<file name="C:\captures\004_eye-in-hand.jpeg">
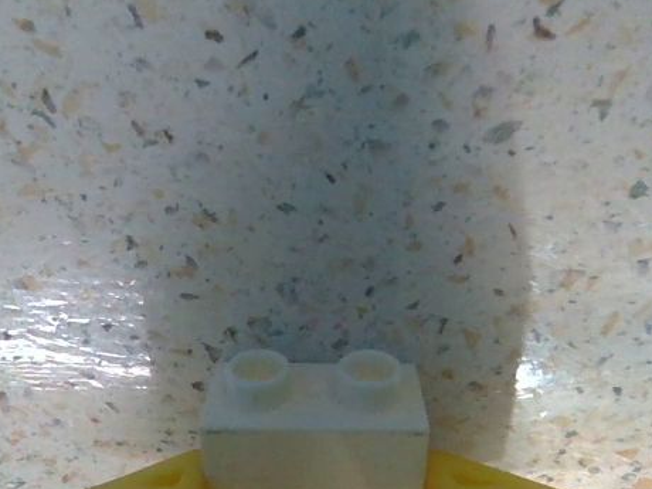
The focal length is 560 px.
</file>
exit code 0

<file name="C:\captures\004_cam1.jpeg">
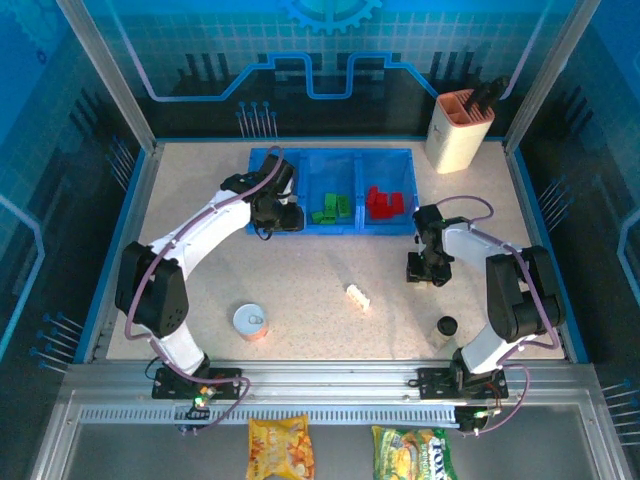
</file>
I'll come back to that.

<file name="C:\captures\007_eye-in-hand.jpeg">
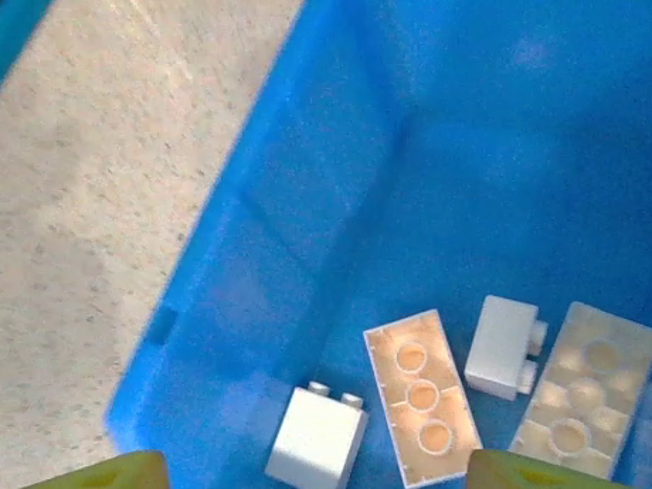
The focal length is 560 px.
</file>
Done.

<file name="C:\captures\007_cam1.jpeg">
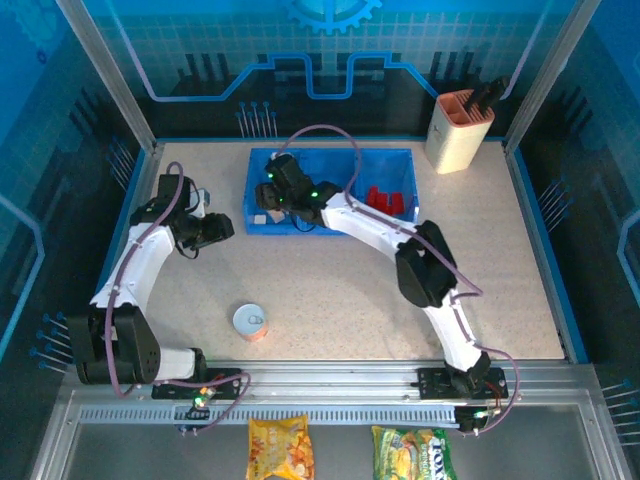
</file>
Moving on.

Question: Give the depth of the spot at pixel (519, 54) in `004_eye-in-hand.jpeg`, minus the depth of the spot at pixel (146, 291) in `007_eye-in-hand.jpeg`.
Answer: -9.3 inches

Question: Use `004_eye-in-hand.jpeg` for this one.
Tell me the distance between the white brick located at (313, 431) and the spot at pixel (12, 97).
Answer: 2.4 inches

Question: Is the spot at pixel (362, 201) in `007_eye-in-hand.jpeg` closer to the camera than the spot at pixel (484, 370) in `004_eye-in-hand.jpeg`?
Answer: no

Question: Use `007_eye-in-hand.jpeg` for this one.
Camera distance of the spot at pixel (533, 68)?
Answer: 9.1 inches

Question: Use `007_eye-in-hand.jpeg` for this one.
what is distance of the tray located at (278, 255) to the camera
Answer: 7.9 inches

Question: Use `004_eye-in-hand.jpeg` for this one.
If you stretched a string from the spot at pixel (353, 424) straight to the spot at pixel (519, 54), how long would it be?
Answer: 2.1 inches

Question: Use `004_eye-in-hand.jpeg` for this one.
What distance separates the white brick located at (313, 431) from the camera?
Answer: 3.0 inches

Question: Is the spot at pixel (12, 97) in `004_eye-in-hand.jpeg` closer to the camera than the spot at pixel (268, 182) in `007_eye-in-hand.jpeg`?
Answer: yes

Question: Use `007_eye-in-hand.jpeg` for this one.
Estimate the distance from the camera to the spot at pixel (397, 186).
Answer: 11.1 inches

